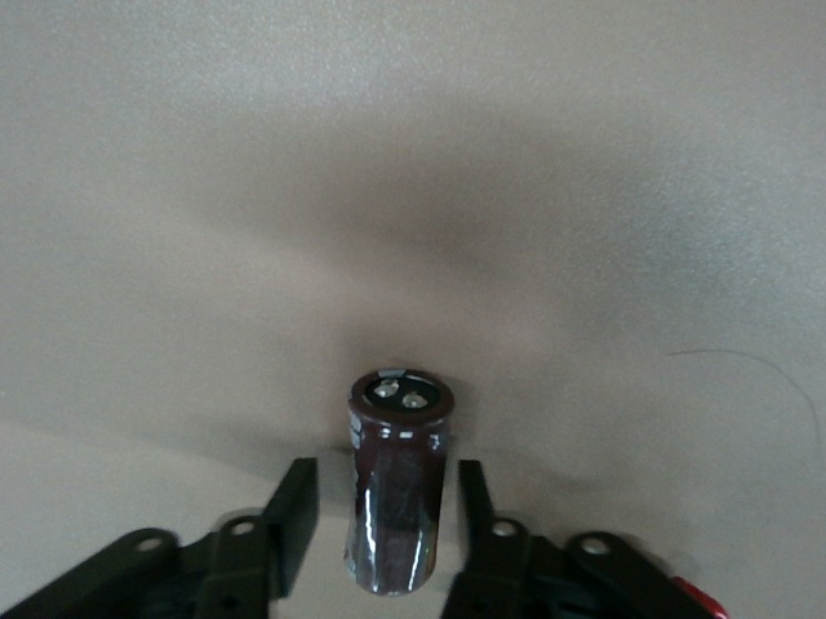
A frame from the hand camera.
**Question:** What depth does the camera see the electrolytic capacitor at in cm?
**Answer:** Around 13.5 cm.

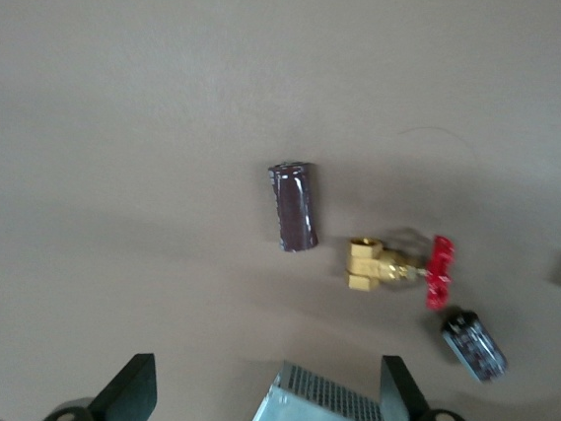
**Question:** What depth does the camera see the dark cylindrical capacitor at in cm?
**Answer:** Around 27.2 cm.

